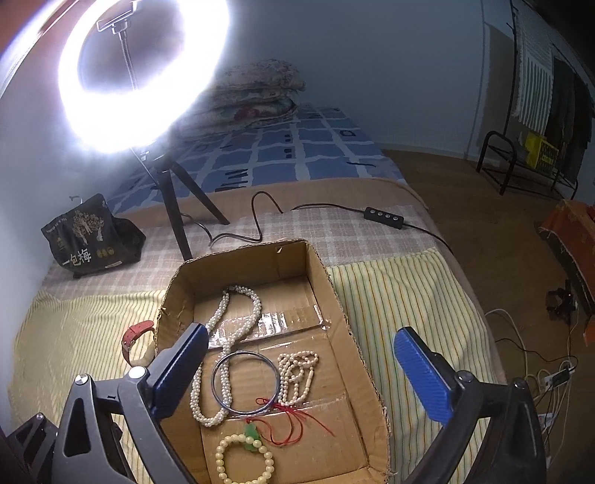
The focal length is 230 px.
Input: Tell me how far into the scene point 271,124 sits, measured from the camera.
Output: 90.4 cm or so.
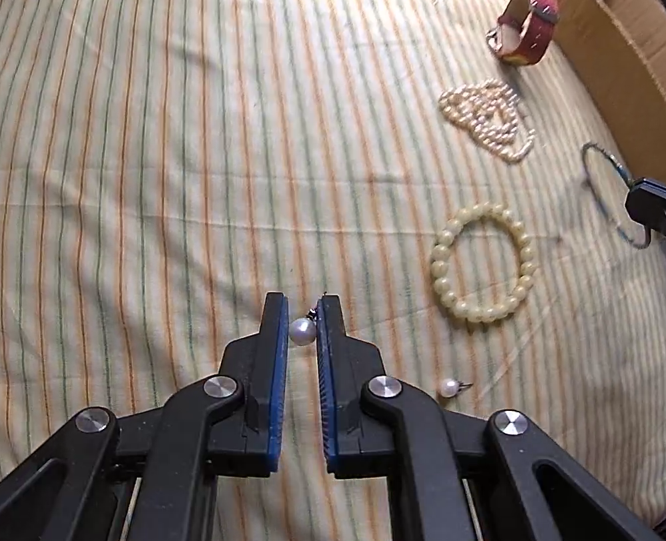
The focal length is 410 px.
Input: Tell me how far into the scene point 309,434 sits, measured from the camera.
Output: 15.5 cm or so.
